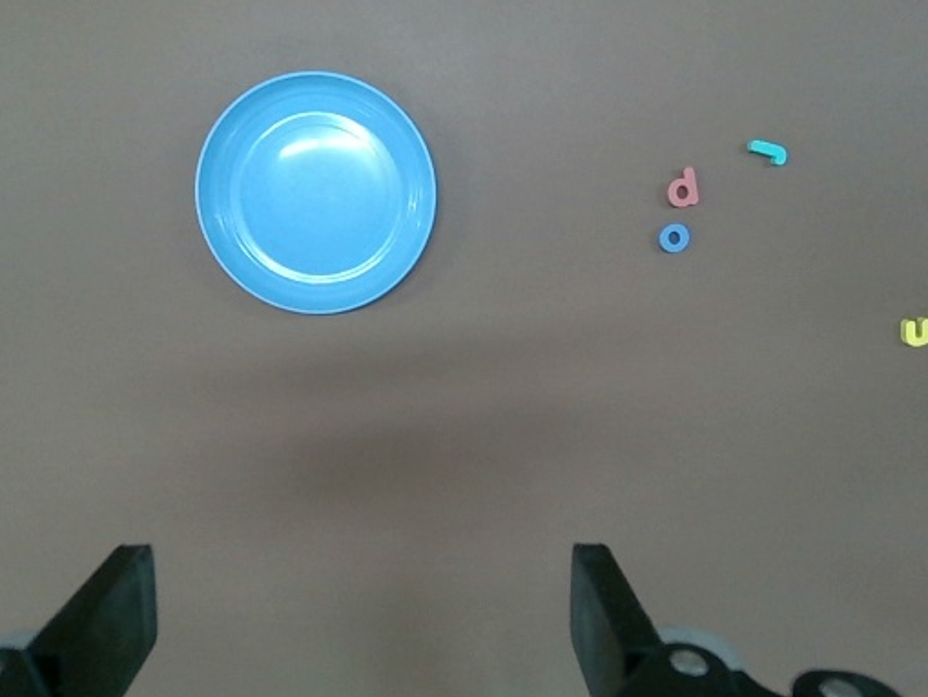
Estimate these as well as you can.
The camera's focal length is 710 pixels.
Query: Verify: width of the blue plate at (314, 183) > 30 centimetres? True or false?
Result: False
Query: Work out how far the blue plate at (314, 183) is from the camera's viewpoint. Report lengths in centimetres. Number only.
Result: 59.8
